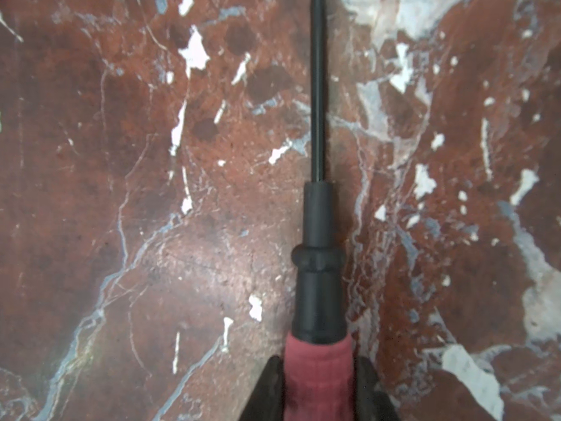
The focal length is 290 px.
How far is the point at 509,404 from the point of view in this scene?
8.4 centimetres

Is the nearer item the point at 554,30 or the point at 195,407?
the point at 554,30

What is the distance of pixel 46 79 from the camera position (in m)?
0.113

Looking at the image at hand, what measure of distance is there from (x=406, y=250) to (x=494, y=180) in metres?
0.032

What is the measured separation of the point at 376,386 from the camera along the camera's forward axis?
0.076 metres

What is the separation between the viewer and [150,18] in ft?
0.329

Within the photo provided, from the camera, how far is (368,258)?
9.1 cm

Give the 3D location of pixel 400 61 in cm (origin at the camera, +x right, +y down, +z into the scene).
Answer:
(3.6, -4.1, 8.1)

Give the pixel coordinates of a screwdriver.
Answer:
[317, 257]

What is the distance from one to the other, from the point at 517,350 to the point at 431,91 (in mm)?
78

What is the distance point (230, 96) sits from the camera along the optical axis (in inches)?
3.79

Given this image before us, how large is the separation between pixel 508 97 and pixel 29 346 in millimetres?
192

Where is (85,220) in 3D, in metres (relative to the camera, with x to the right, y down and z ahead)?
(-0.070, 0.003, 0.117)

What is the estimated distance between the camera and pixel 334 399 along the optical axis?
79 millimetres

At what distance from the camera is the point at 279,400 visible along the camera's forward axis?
0.261ft

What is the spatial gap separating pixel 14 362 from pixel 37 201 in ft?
0.214

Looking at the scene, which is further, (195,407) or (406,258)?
(195,407)
